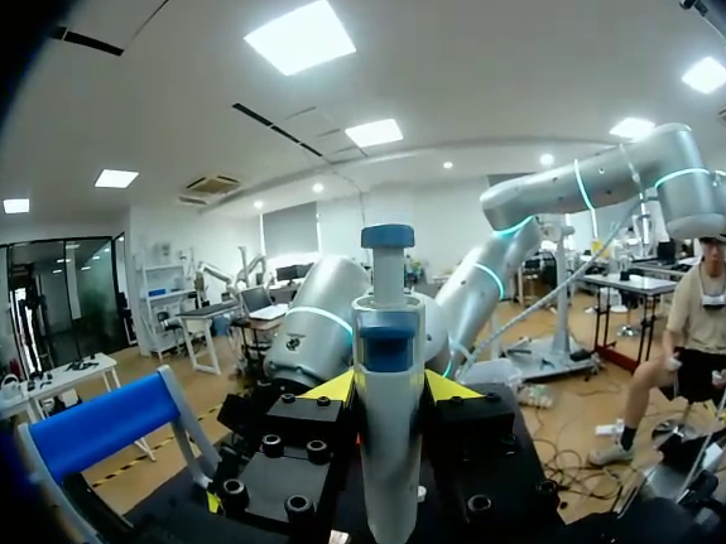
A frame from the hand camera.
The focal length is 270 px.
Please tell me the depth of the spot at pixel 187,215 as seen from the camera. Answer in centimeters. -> 440.9 centimeters
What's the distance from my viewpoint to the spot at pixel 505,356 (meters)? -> 2.096 meters
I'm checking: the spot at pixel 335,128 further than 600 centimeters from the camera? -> no
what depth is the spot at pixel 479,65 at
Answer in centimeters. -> 155.6 centimeters
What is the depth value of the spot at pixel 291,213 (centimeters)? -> 594.4 centimeters
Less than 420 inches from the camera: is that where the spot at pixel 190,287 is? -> yes
